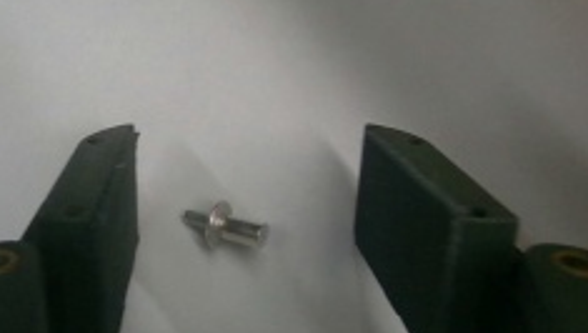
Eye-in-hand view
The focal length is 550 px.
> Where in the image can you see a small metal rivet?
(226, 226)
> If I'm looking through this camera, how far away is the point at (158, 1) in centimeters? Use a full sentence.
The point at (158, 1) is at a depth of 12.3 centimetres.
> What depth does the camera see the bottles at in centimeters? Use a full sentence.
I'd need a view that shows the bottles, and this one doesn't.
